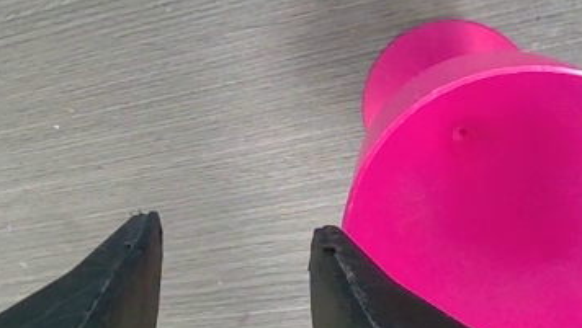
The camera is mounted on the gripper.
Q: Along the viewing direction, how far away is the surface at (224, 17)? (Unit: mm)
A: 315
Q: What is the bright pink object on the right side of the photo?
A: a plastic goblet
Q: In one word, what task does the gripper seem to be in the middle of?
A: Grasping
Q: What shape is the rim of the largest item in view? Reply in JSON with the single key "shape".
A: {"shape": "round"}
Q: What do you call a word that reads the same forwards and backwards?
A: a palindrome
